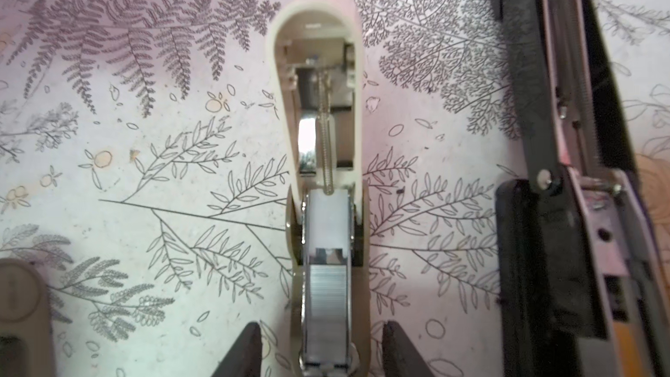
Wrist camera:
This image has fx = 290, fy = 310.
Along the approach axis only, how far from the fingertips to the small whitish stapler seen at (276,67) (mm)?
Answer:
10mm.
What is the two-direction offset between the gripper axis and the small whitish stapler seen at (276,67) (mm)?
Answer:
9mm to the left / 77mm up.
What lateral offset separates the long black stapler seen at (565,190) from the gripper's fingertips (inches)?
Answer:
2.8in to the right.
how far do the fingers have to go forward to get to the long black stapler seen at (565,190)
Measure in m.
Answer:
0.012m.
